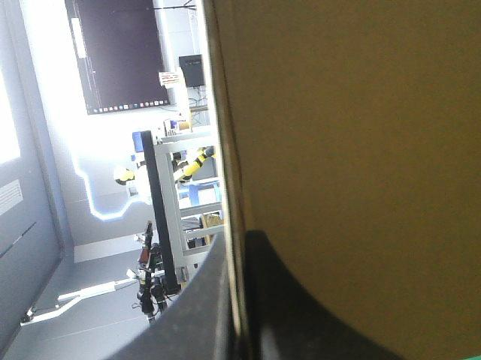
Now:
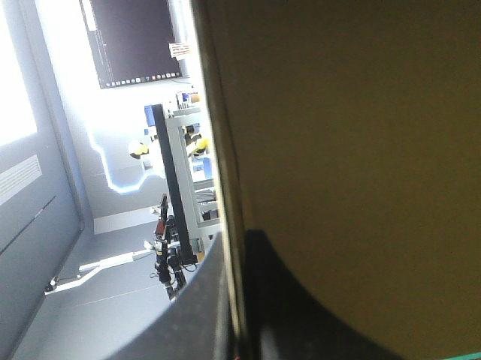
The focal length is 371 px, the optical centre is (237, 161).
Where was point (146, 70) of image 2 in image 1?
[134, 97]
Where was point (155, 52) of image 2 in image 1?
[145, 80]
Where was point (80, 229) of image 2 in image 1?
[60, 257]
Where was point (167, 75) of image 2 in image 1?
[156, 102]
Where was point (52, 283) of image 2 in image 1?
[29, 313]
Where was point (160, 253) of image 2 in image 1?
[143, 282]
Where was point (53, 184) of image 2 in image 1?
[34, 210]
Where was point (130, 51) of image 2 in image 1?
[119, 78]
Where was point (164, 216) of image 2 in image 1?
[148, 244]
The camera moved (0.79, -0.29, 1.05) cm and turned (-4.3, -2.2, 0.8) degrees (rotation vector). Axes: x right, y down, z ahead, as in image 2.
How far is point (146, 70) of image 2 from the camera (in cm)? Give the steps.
Same point in image 1: (134, 97)
Lens distortion: small
Without the rotation = (134, 97) rotated by (4.3, 2.2, -0.8) degrees = (147, 70)
Disparity in x = 147 - 146 = 1 px, too small to triangulate
Depth ≈ 508.8 cm
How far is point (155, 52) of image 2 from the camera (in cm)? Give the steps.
Same point in image 1: (145, 80)
Lens distortion: small
Without the rotation = (145, 80) rotated by (4.3, 2.2, -0.8) degrees = (157, 52)
Disparity in x = 157 - 155 = 2 px, too small to triangulate
Depth ≈ 508.9 cm
